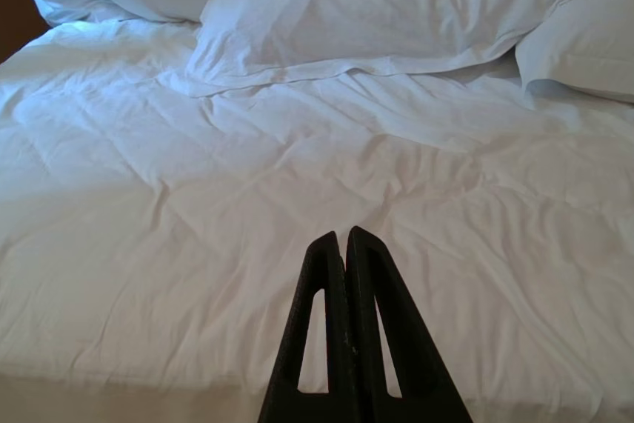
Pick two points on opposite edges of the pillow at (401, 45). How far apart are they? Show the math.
Physical size ≈ 62.1 cm
Endpoints: (197, 45), (512, 45)
Apparent size = 512 - 197 = 315 px
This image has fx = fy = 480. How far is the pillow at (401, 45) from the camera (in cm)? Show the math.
Distance = focal length · physical size / apparent size = 480 · 62.1 / 315 = 94.6 cm
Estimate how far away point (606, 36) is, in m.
0.794
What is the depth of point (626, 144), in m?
0.748
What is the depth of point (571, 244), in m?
0.585
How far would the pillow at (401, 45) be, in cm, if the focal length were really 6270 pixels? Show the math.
Distance = focal length · physical size / apparent size = 6270 · 62.1 / 315 = 1236.1 cm
